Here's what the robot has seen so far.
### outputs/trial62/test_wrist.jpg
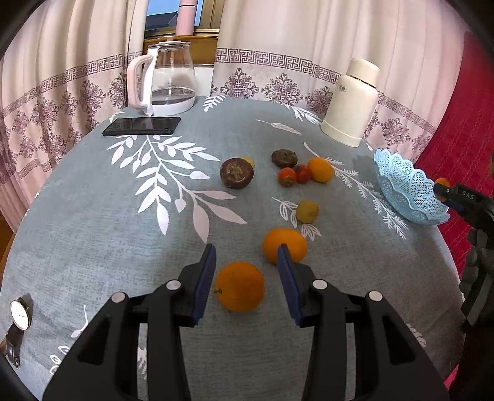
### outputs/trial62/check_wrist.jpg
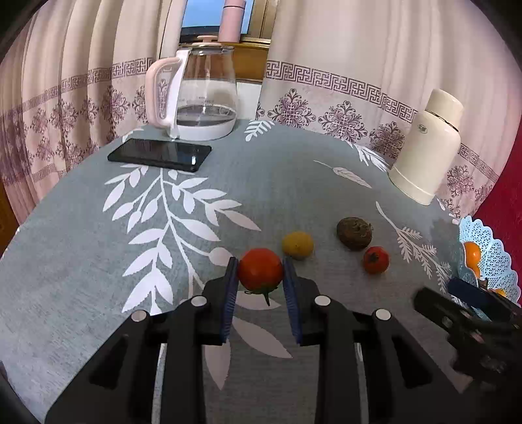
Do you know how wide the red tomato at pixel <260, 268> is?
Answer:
~2.7 cm
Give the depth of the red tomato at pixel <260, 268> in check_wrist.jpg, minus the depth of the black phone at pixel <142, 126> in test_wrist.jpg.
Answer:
-21.8 cm
